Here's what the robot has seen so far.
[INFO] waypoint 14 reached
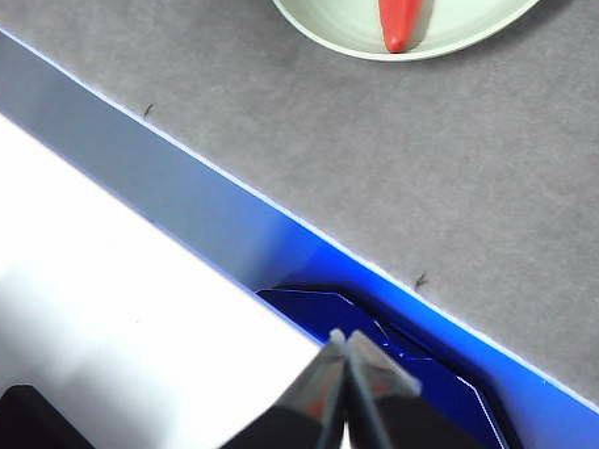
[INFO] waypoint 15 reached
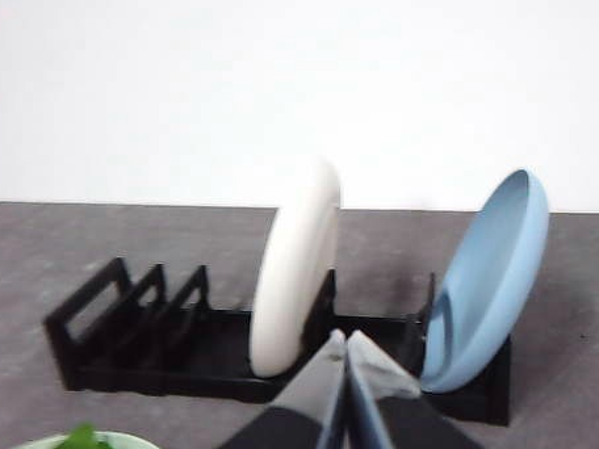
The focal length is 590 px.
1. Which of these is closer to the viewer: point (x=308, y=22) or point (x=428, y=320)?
Point (x=428, y=320)
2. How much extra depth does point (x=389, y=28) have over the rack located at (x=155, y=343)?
0.204 meters
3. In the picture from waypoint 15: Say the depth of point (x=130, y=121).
0.876 meters
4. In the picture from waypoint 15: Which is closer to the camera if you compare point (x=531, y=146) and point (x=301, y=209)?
Point (x=301, y=209)
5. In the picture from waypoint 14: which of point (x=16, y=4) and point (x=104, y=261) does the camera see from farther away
Point (x=16, y=4)
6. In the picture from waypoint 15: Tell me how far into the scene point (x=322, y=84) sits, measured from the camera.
0.782 meters
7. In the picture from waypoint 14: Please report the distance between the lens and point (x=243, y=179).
0.369 meters
